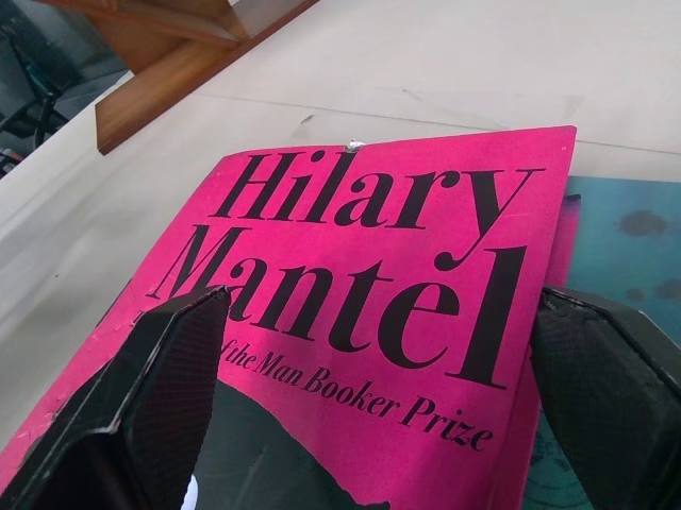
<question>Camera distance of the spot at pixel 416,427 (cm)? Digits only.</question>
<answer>9.1</answer>
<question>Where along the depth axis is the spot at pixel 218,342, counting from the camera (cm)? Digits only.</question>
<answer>9.4</answer>
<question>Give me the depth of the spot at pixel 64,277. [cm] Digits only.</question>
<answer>32.1</answer>
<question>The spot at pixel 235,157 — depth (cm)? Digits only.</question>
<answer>20.3</answer>
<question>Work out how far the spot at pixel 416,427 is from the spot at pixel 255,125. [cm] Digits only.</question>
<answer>29.0</answer>
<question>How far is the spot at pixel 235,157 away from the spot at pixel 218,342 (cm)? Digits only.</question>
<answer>13.0</answer>
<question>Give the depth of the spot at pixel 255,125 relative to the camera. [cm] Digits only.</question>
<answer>33.1</answer>
